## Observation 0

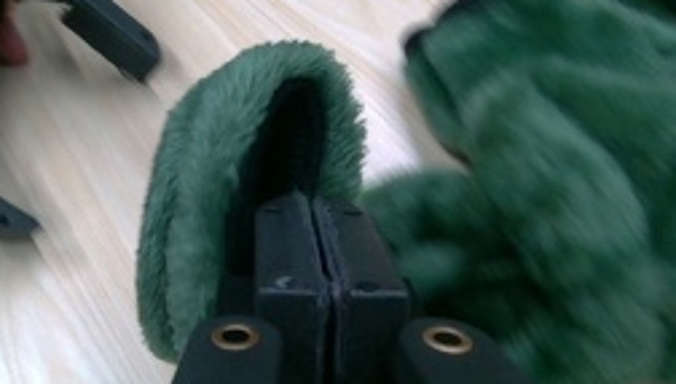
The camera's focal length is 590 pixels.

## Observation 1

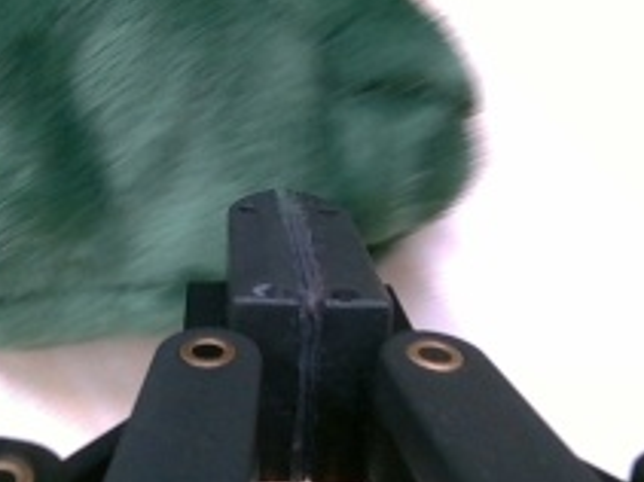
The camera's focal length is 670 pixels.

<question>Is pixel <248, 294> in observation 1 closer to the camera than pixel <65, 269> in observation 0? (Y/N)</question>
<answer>Y.</answer>
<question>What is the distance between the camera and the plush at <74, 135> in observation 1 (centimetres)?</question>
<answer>12.4 cm.</answer>
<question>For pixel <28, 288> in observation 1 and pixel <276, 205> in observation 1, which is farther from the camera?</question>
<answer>Pixel <28, 288> in observation 1.</answer>
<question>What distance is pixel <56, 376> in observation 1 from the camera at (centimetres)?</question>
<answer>15.2 cm.</answer>
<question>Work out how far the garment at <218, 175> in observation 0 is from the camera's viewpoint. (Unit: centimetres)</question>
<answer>10.0 cm.</answer>
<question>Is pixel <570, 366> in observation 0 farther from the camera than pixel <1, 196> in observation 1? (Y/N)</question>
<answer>Y.</answer>
